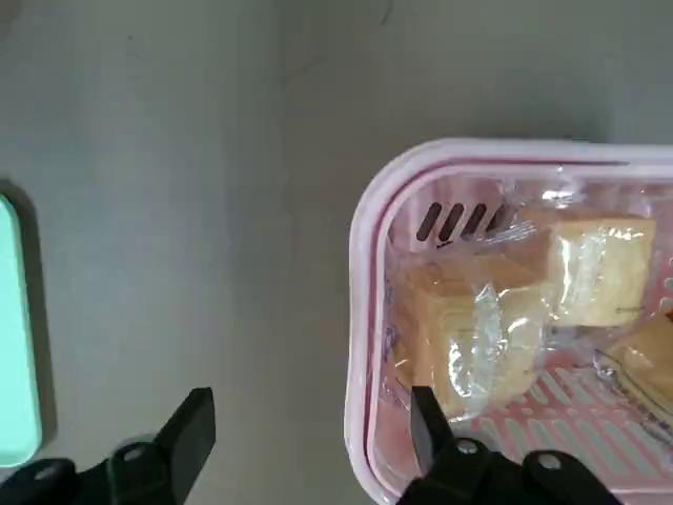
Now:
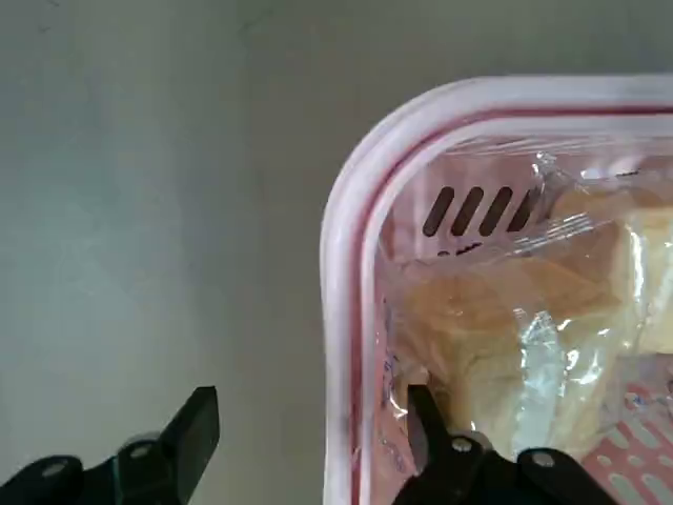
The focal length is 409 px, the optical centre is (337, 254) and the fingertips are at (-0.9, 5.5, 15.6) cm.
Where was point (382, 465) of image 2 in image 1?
[384, 399]
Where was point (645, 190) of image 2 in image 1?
[572, 208]
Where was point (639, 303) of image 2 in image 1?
[563, 287]
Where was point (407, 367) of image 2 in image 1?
[402, 330]
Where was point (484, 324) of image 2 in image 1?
[454, 294]
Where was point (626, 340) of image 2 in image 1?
[553, 312]
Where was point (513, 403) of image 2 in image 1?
[470, 347]
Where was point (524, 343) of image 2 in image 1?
[477, 304]
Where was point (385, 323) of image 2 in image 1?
[388, 297]
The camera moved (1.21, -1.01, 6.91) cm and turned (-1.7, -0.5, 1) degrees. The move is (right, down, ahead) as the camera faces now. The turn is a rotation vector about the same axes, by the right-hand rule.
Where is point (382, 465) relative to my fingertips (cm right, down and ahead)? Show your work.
Same point in image 1: (384, 399)
Lens distortion: small
Without the rotation = (384, 399) rotated by (1.7, 0.5, -1) degrees = (390, 385)
Parallax in y = 385 − 465 = -80 px
Pixels from centre = 385 − 254 = 131 px
Depth = (focal length × move down − pixels from centre × move ahead) ÷ parallax = (409 × (-1.01) − 131 × 6.91) ÷ (-80) = (-413.09 − 905.21) ÷ (-80) = -1318.3 ÷ (-80) = 16.5 cm
Right of the camera = (x − centre x) × depth ÷ focal length = (382 − 337) × 16.5 ÷ 409 = 1.8 cm
Down from the camera = (y − centre y) × depth ÷ focal length = (465 − 254) × 16.5 ÷ 409 = 8.5 cm
From the fingertips = (right, down, depth) − fingertips = (1.8, 8.5, 16.5) − (-0.9, 5.5, 15.6) = (2.7, 3.0, 0.9) cm
If I closed now, would that point be between the fingertips? no
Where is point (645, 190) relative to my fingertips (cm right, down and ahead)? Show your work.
Same point in image 1: (572, 208)
Lens distortion: small
Without the rotation = (572, 208) rotated by (1.7, 0.5, -1) degrees = (577, 191)
Parallax in x = 577 − 645 = -68 px
Pixels from centre = 577 − 337 = 240 px
Depth = (focal length × move right − pixels from centre × move ahead) ÷ parallax = (409 × 1.21 − 240 × 6.91) ÷ (-68) = (494.89 − 1658.4) ÷ (-68) = -1163.51 ÷ (-68) = 17.1 cm
Right of the camera = (x − centre x) × depth ÷ focal length = (645 − 337) × 17.1 ÷ 409 = 12.9 cm
Down from the camera = (y − centre y) × depth ÷ focal length = (190 − 254) × 17.1 ÷ 409 = -2.7 cm
From the fingertips = (right, down, depth) − fingertips = (12.9, -2.7, 17.1) − (-0.9, 5.5, 15.6) = (13.8, -8.2, 1.5) cm
If I closed now, would that point be between the fingertips? no
